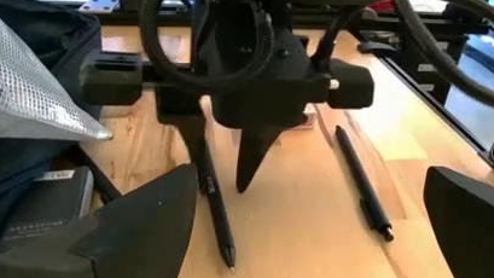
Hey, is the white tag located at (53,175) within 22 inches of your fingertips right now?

Yes.

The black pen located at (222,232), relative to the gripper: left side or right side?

Left.

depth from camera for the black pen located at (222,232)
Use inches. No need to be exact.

10 inches.

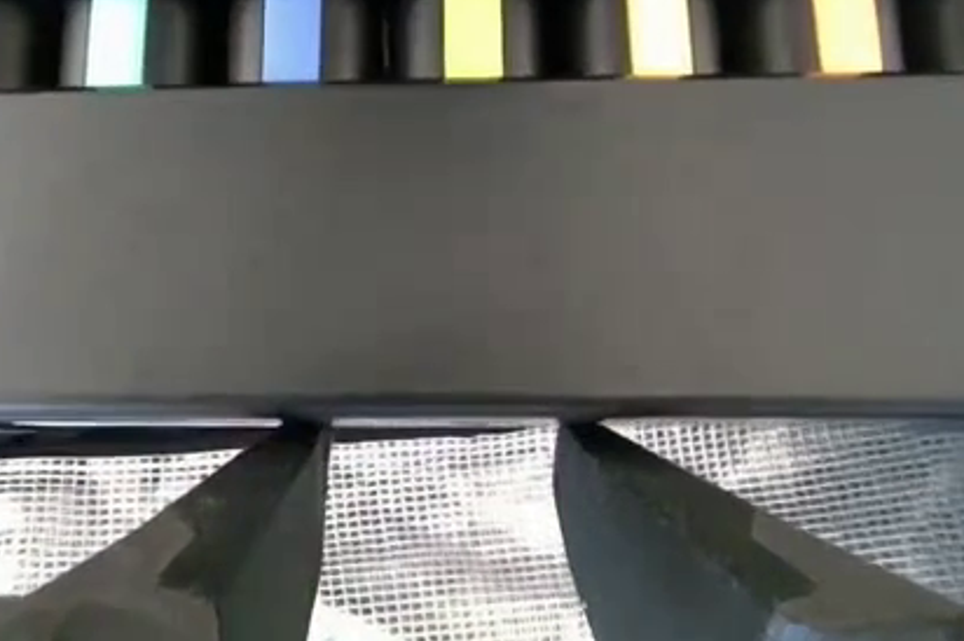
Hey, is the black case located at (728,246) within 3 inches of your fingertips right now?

Yes.

